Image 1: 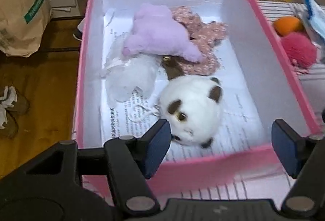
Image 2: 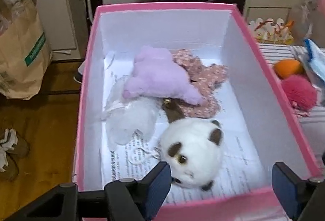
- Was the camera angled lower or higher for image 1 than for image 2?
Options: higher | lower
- lower
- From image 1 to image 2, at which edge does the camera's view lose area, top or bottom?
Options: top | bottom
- bottom
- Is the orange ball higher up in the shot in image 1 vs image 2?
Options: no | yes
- yes
